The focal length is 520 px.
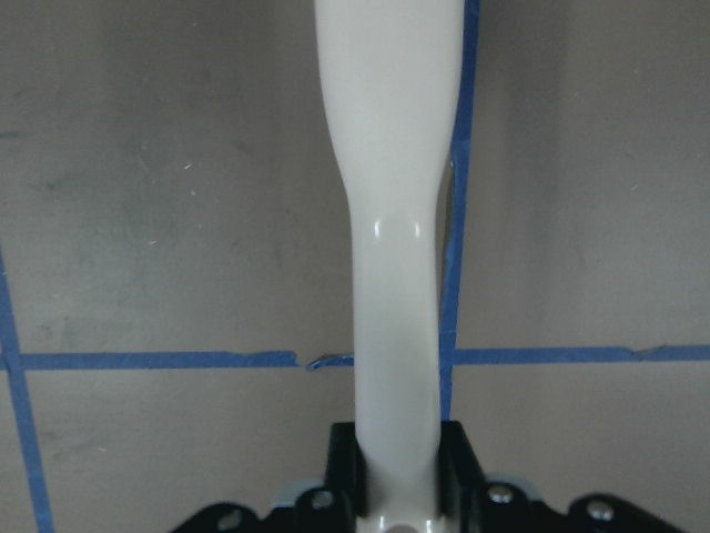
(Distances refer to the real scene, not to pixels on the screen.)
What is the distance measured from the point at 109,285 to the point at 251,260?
0.076 meters

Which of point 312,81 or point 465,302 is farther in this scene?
point 465,302

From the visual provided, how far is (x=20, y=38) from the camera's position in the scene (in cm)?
23.2

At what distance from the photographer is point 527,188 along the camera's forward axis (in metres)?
0.263

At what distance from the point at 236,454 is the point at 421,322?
196mm

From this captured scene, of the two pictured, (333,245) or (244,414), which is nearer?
(333,245)

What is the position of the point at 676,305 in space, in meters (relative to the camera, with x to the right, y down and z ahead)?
(0.180, 0.021, 0.288)

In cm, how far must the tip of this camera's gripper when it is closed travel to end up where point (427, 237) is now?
6.8

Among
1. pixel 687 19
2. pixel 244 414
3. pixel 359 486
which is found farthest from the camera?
pixel 244 414

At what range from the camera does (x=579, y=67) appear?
247mm

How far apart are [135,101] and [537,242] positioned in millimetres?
212

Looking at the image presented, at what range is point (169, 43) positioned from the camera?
0.774ft

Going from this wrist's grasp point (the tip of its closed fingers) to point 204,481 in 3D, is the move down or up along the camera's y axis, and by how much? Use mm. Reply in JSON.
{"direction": "down", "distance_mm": 70}

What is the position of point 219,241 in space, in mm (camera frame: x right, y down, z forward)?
(-71, -14, 265)

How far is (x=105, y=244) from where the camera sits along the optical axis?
0.263 metres

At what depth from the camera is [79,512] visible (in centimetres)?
31.2

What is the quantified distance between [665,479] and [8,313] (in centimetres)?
39.9

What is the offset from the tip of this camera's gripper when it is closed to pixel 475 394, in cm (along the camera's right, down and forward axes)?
(5.7, 1.5, 13.8)

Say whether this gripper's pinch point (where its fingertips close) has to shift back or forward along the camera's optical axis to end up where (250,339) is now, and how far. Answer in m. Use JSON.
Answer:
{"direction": "forward", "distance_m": 0.122}

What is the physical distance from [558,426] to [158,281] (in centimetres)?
24.5

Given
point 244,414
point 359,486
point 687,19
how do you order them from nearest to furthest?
point 359,486, point 687,19, point 244,414

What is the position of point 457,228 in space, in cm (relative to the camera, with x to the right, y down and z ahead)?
(5.3, -2.1, 26.8)

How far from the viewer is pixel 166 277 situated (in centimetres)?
27.0

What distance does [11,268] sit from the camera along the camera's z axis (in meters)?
0.264

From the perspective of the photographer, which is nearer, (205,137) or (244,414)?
(205,137)

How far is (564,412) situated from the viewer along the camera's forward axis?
0.306m

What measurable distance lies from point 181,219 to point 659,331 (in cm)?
27.0
